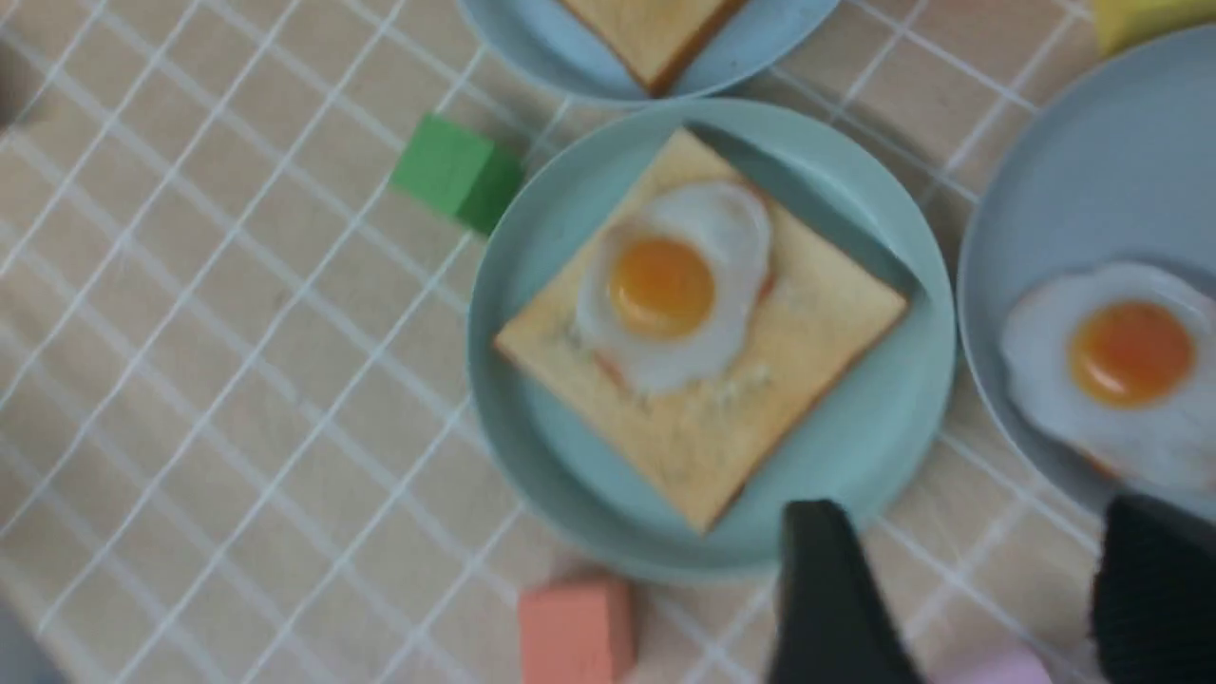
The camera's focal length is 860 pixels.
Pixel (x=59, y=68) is 0.000 metres above the table.
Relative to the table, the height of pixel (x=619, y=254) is 0.023 metres.
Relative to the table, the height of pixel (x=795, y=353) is 0.019 metres.
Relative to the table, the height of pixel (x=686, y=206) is 0.023 metres.
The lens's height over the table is 0.339 metres.
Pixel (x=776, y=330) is 0.020 metres above the table.
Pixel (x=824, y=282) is 0.020 metres above the table.
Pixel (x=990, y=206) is 0.017 metres above the table.
